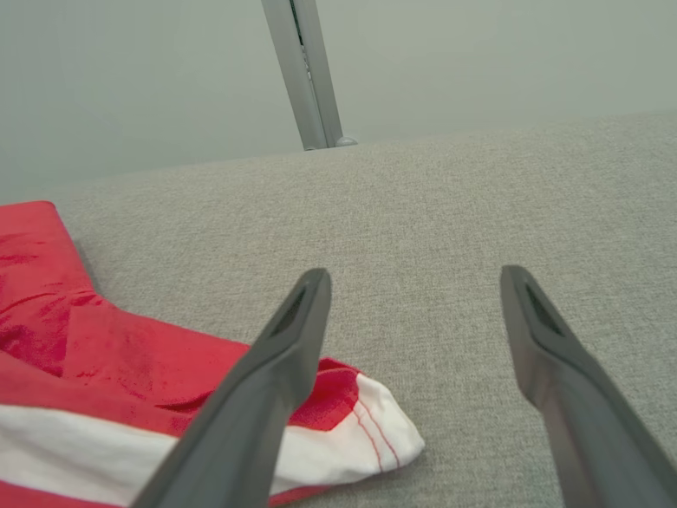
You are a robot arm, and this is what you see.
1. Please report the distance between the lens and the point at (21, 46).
67.6 centimetres
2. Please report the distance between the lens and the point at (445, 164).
32.6 centimetres
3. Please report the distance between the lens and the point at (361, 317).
21.2 centimetres
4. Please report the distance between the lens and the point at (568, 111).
63.7 centimetres
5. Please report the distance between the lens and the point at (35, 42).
67.0 centimetres
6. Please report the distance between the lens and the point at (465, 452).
15.4 centimetres
